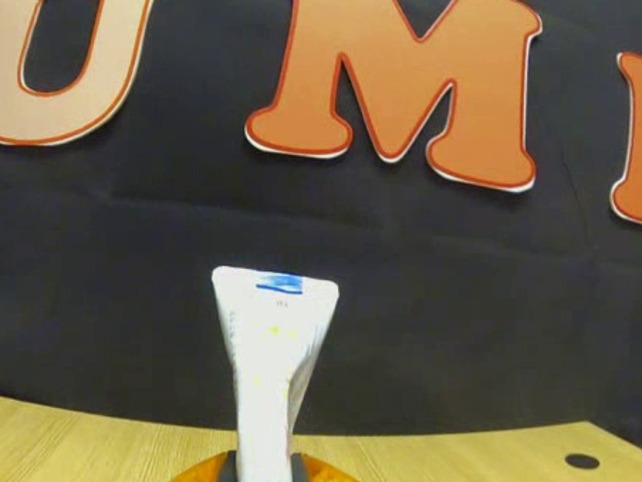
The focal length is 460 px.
* **pixel (468,131) z-depth:** 21 inches
* **pixel (333,202) camera depth:** 21 inches
* **depth of pixel (159,337):** 20 inches
* **camera-to-pixel (448,191) distance:** 22 inches
* **dist pixel (159,337) to pixel (135,411):** 5 inches
* **distance between pixel (98,310) and pixel (333,202):** 13 inches
* **pixel (135,411) z-depth:** 20 inches
